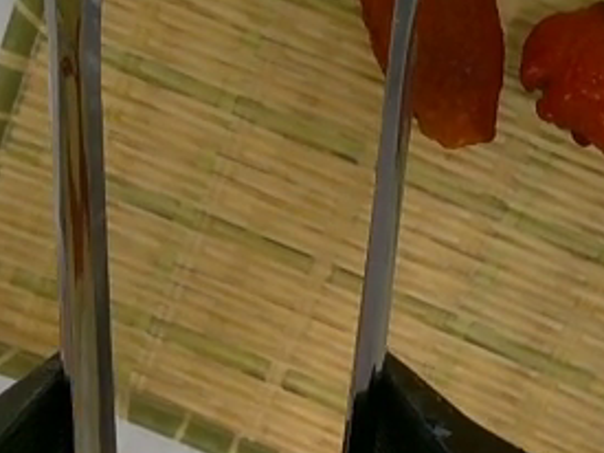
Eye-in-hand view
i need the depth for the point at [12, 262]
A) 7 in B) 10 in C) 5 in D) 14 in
B)
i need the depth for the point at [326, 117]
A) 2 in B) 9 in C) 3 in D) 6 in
B)
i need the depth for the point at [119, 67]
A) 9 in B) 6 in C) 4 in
A)
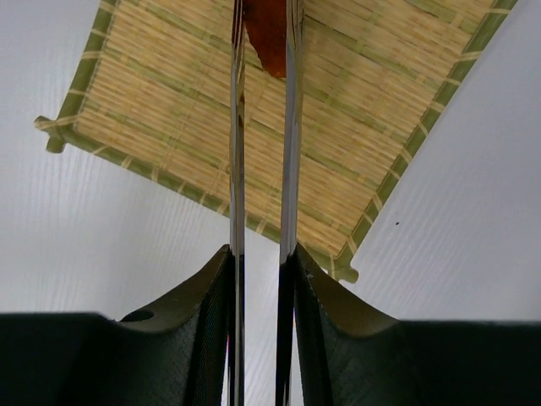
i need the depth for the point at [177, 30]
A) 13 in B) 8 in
B)
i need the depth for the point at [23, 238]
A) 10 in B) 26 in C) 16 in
A)
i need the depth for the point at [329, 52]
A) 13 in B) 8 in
B)
